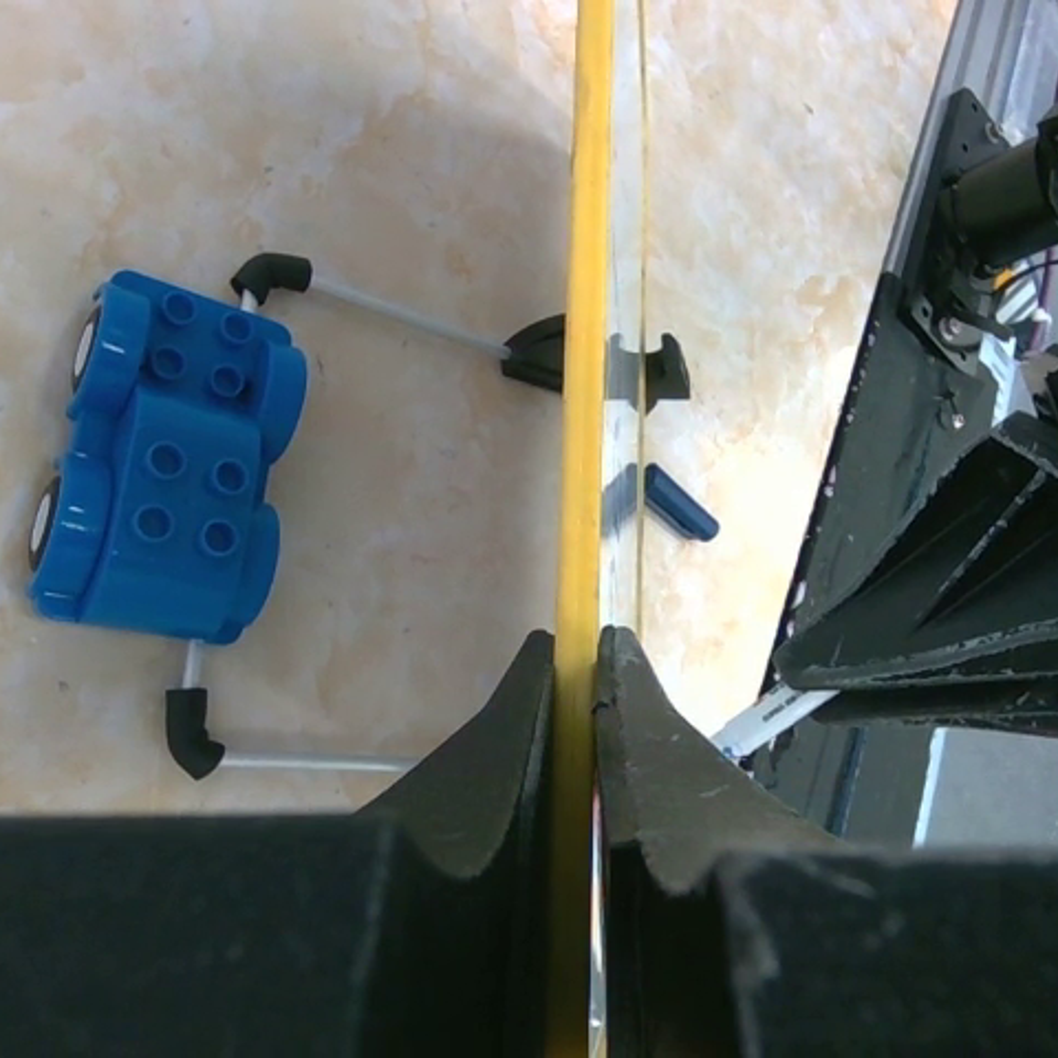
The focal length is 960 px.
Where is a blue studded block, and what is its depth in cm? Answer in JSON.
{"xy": [155, 519], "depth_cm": 23.4}
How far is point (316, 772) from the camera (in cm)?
28.6
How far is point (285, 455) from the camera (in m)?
0.294
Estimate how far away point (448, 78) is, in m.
0.357
